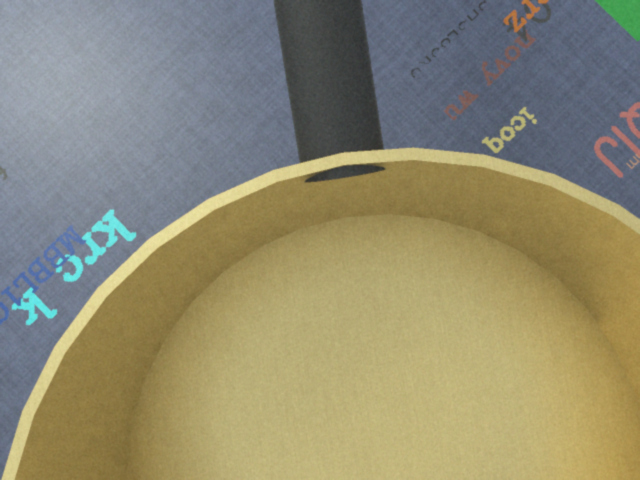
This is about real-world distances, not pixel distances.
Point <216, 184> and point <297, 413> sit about 90 mm from each other.
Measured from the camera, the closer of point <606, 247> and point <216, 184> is point <606, 247>.
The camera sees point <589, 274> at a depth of 290 mm.
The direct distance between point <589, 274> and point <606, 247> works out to 43 mm.
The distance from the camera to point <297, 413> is 328 mm.
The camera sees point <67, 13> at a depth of 344 mm.
